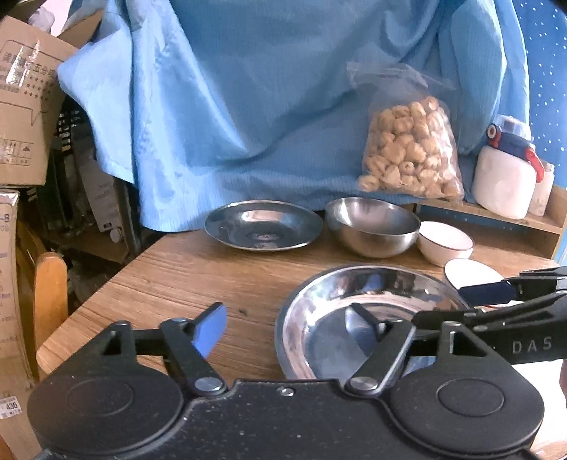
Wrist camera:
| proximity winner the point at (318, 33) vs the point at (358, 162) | the point at (318, 33) |
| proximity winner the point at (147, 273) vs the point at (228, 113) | the point at (147, 273) |
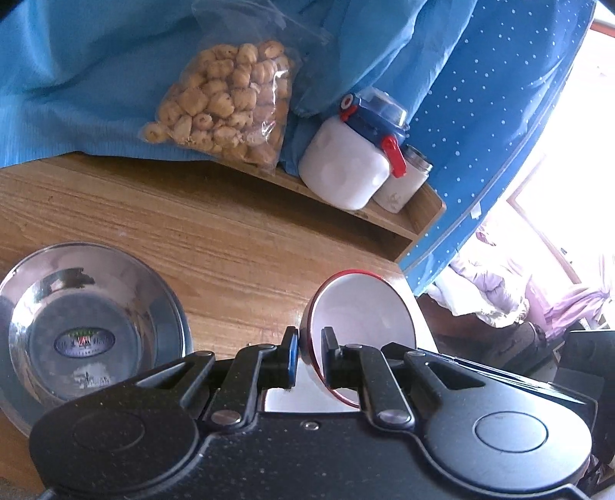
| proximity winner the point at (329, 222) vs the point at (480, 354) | the point at (329, 222) |
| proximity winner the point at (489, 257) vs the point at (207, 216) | the point at (207, 216) |
